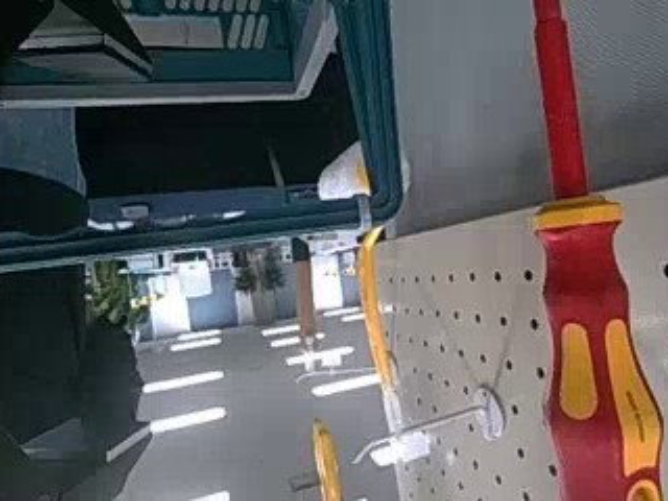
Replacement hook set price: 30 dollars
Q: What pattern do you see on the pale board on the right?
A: It has regular rows of small dark round holes.
Q: how far the spot at (487,30) from the red-and-yellow screwdriver at (593,314)
A: The straight-line distance between the spot at (487,30) and the red-and-yellow screwdriver at (593,314) is 27.1 cm.
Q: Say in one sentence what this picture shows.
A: It shows an upside-down view of an indoor space, with a red and yellow screwdriver in front of a pale pegboard and rows of bright lights in the background.
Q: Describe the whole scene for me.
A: I see a large room that appears upside down, with bright strip lights on the ceiling toward the bottom of the picture. A red and yellow screwdriver is on the right by a pale board full of holes, and a dark teal-edged structure fills the upper left. Some greenery is visible in the background on the left.
Q: Check which of the red-and-yellow screwdriver at (593,314) and the spot at (662,408) is farther from the camera.
A: Ranking the red-and-yellow screwdriver at (593,314) and the spot at (662,408) by depth, the farther comes out as the spot at (662,408).
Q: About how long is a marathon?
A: About 42 kilometres
Q: Identify whichever of the spot at (470,399) and the spot at (627,351) lies farther from the camera.
A: In terms of distance to the camera, between the spot at (470,399) and the spot at (627,351) the larger belongs to the spot at (470,399).
Q: Guess how far the spot at (224,84) is from the lens.
A: The camera sees the spot at (224,84) at a depth of 32.7 cm.
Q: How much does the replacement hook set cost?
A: The replacement hook set costs 30 dollars.
